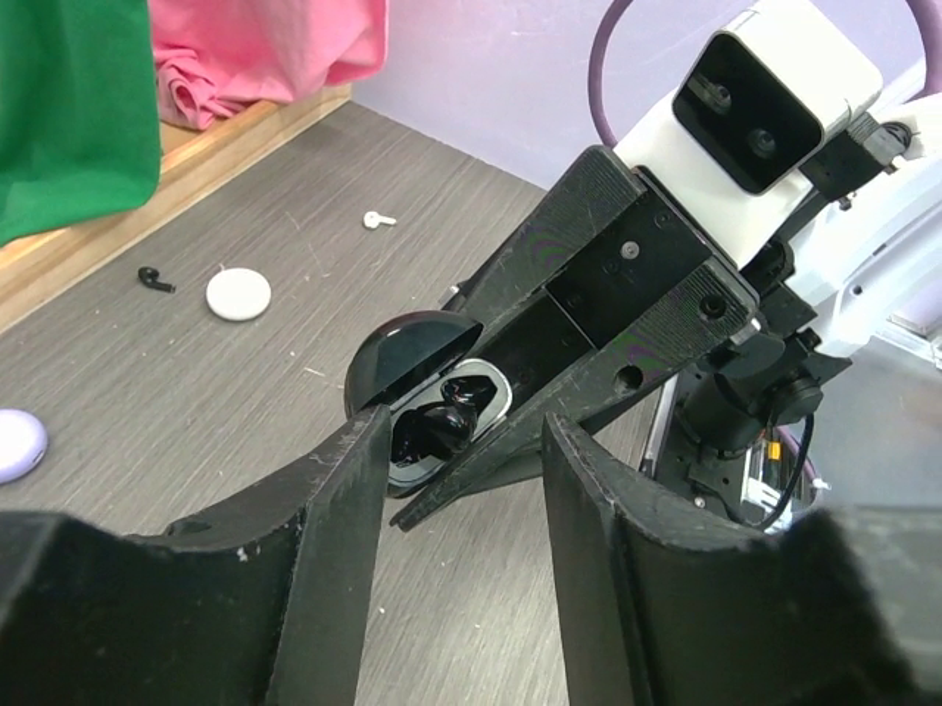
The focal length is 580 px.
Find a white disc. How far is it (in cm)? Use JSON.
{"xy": [237, 293], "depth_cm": 46.8}
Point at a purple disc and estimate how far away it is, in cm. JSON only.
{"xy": [24, 440], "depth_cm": 35.3}
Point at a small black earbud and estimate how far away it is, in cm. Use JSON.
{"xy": [149, 275], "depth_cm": 46.8}
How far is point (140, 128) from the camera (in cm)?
40.4
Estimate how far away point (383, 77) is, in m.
0.721
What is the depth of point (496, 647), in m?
0.356
